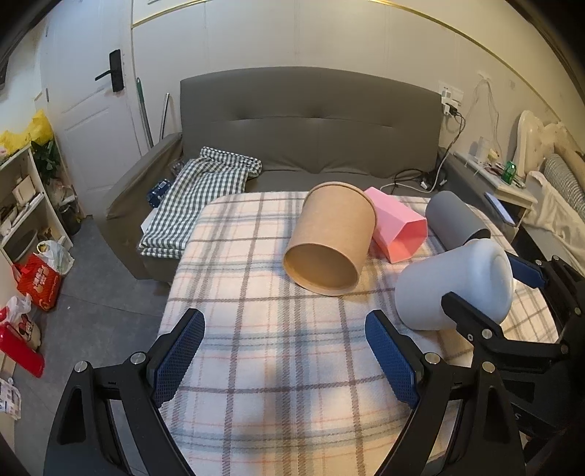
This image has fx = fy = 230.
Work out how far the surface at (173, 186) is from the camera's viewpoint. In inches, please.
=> around 26.1 inches
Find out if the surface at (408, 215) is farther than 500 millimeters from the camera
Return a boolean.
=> false
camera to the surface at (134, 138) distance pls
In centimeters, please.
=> around 91.9 centimeters
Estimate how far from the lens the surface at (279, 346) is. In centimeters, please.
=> around 18.4 centimeters
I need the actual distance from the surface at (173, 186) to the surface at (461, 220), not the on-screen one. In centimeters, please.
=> around 76.3 centimeters
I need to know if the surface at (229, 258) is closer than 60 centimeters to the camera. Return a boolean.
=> true
